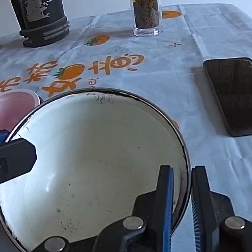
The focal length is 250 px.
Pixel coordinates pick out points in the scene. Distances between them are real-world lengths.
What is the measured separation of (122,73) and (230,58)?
171 millimetres

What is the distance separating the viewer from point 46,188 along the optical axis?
0.151 m

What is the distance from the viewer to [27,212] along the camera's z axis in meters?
0.134

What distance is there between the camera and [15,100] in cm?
24.3

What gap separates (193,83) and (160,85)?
0.044 metres

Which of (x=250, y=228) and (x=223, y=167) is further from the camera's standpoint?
(x=223, y=167)

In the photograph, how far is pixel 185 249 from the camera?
6.15 inches

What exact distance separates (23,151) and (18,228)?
4.2cm

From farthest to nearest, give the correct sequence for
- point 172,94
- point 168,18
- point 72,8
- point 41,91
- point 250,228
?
point 72,8, point 168,18, point 41,91, point 172,94, point 250,228

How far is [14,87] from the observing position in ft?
1.365

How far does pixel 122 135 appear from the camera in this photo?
0.154 m

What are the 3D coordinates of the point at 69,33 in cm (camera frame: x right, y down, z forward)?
(-15.7, -23.5, 62.3)

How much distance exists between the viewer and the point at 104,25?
0.628 metres

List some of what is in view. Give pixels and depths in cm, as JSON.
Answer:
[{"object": "enamel bowl", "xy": [93, 166], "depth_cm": 16.0}, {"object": "black phone", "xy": [248, 96], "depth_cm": 26.6}]

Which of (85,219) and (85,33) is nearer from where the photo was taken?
(85,219)

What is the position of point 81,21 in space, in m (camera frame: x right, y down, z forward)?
(-0.144, -0.306, 0.709)

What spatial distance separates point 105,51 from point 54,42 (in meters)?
0.197

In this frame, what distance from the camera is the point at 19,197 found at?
136mm
